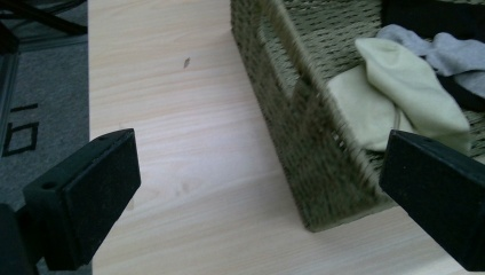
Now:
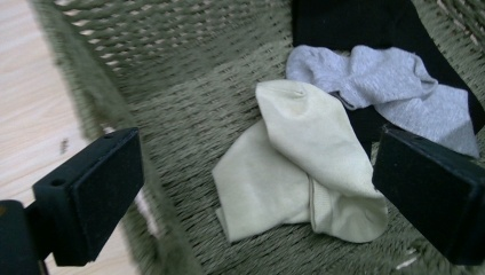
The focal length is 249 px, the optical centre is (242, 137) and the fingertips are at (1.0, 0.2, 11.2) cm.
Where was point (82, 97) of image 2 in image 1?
out of view
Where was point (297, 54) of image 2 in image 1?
[388, 28]
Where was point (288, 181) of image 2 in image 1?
[377, 111]
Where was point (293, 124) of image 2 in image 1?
[387, 68]
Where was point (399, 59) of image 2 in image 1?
[480, 45]
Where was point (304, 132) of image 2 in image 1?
[397, 75]
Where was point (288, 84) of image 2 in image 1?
[383, 41]
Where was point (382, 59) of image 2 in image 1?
[464, 44]
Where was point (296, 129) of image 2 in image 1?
[389, 71]
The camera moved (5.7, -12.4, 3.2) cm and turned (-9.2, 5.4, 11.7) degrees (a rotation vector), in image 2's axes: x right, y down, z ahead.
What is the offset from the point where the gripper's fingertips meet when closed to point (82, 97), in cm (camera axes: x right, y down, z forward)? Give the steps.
Same point in image 1: out of view, so can't triangulate
Depth ≈ 12.4 cm
Right of the camera = (x - centre x) × depth / focal length = (82 - 242) × 12.4 / 249 = -8.0 cm
Down from the camera = (y - centre y) × depth / focal length = (97 - 137) × 12.4 / 249 = -2.0 cm
From the fingertips = (right, down, depth) - fingertips = (-8.0, -2.0, 12.4) - (1.0, 0.2, 11.2) = (-9.0, -2.2, 1.2) cm
Between the fingers? no
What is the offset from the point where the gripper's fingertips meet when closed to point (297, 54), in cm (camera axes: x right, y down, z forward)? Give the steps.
Same point in image 1: (388, 28)
Lens distortion: small
Without the rotation = (388, 28) rotated by (9.2, -5.4, -11.7) degrees = (340, -44)
Disparity in y = -44 - 54 = -98 px
Pixels from centre = -44 - 137 = -181 px
Depth = (focal length × move down - pixels from centre × move ahead) / disparity = (249 × (-12.4) - (-181) × 3.2) / (-98) = (-3087.6 - (-579.2)) / (-98) = -2508.4 / (-98) = 25.6 cm
Right of the camera = (x - centre x) × depth / focal length = (297 - 242) × 25.6 / 249 = 5.7 cm
Down from the camera = (y - centre y) × depth / focal length = (54 - 137) × 25.6 / 249 = -8.5 cm
From the fingertips = (right, down, depth) - fingertips = (5.7, -8.5, 25.6) - (1.0, 0.2, 11.2) = (4.7, -8.7, 14.4) cm
Between the fingers? no
